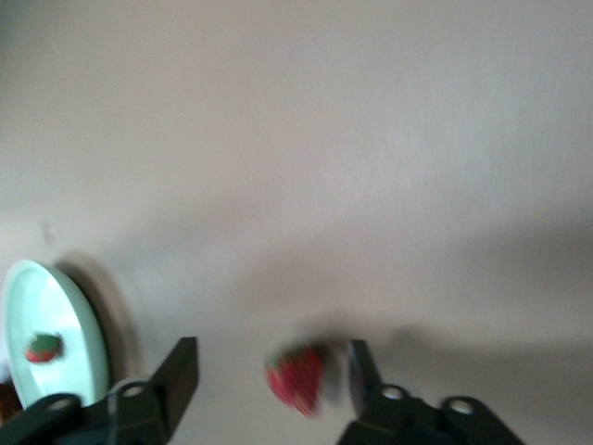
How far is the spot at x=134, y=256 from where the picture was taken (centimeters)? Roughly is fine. 30 cm
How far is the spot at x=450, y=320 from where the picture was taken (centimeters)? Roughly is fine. 17 cm
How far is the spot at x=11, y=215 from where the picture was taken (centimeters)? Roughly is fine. 45 cm
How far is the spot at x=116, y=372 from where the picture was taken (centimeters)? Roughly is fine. 34 cm
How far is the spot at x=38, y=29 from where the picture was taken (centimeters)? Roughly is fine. 36 cm
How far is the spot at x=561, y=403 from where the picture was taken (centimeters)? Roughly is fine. 14 cm
